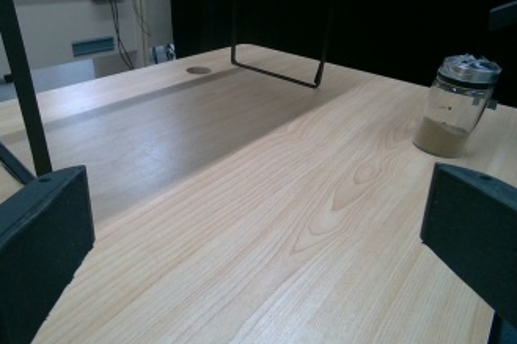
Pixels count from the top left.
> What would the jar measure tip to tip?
11.2 cm
